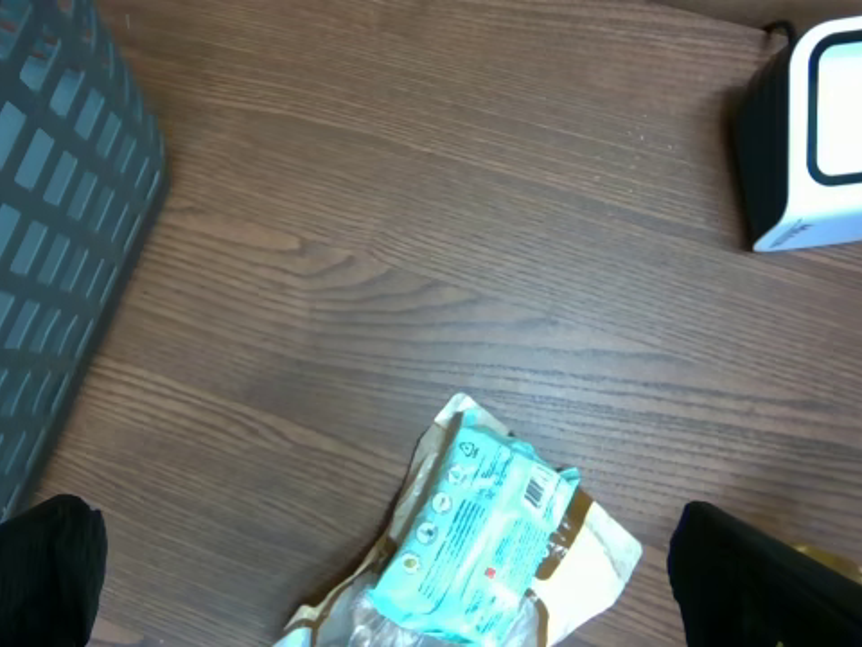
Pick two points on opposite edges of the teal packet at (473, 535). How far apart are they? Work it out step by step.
Real size ≈ 7.5 cm
Edges: (419, 506), (536, 569)
Apparent size = sqrt((536 - 419)^2 + (569 - 506)^2) = 133 px
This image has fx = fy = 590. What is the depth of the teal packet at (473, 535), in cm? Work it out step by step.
Depth = focal length * real size / apparent size = 590 * 7.5 / 133 = 33.3 cm
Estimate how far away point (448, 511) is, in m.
0.342
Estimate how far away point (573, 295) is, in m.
0.401
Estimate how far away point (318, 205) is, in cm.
41.9
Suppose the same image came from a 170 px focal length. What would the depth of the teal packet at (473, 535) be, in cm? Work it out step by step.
Depth = focal length * real size / apparent size = 170 * 7.5 / 133 = 9.6 cm
